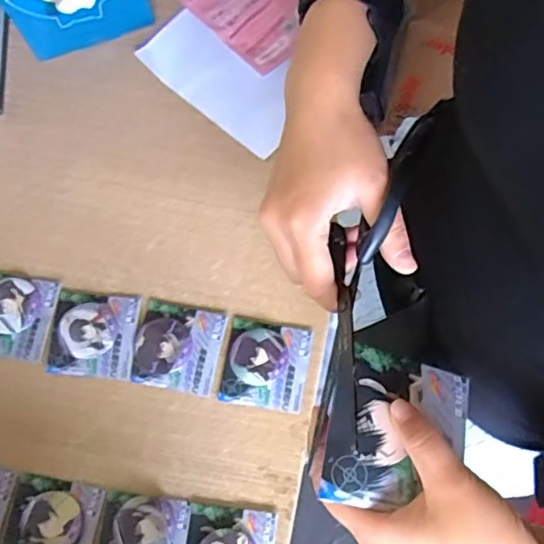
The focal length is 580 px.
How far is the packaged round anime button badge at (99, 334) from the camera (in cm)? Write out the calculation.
Edges: (99, 293), (88, 377)
True size ≈ 8.4 cm
Size in pixels = √((99 − 88)² + (377 − 293)²) = 85 px
Depth = focal length × true size / size in pixels = 580 × 8.4 / 85 = 57.3 cm
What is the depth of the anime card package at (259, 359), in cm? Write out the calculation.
Edges: (272, 323), (259, 407)
True size ≈ 8.4 cm
Size in pixels = √((272 − 259)² + (407 − 323)²) = 85 px
Depth = focal length × true size / size in pixels = 580 × 8.4 / 85 = 57.3 cm
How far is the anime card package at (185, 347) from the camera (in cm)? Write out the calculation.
Edges: (135, 336), (221, 353)
True size ≈ 8.7 cm
Size in pixels = √((221 − 135)² + (353 − 336)²) = 88 px
Depth = focal length × true size / size in pixels = 580 × 8.7 / 88 = 57.3 cm
